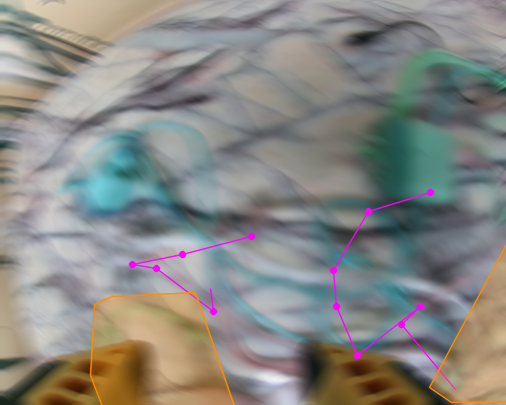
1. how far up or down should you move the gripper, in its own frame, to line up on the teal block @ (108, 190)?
Up by 0.2 inches.
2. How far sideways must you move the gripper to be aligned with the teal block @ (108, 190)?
Left by 3.8 inches.
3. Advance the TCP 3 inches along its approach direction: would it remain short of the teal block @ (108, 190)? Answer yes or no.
Yes.
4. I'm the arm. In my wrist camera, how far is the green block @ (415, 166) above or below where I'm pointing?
Up by 2.1 inches.
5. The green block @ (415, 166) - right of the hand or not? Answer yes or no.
Yes.
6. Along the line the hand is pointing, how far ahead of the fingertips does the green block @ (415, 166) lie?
1.8 inches.
